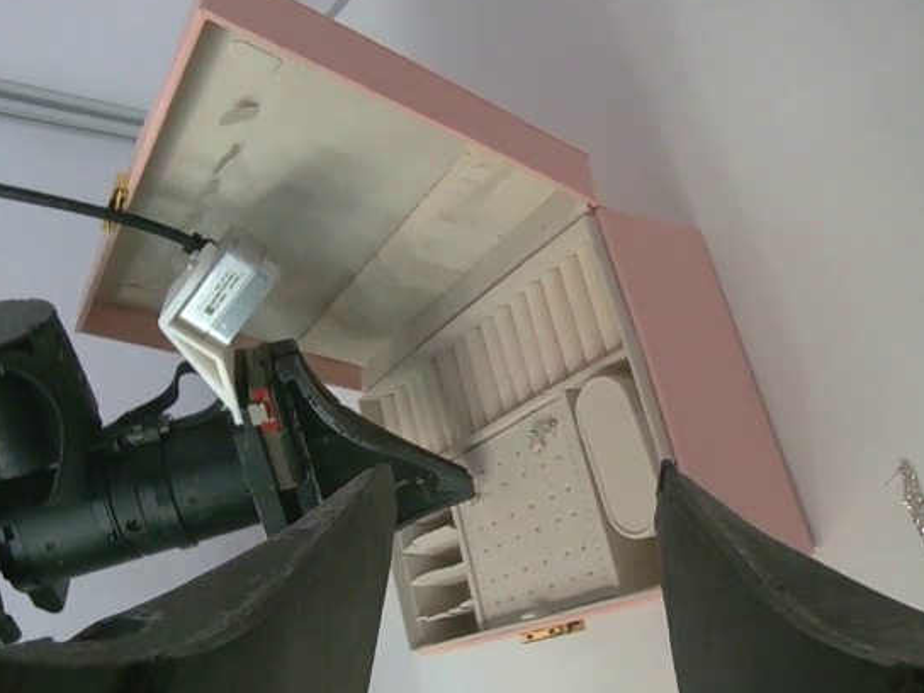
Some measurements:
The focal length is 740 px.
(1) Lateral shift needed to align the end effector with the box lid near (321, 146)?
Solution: Best guess: 8.5 cm to the left.
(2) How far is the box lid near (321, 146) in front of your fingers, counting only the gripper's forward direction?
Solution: Looks like 19.2 cm.
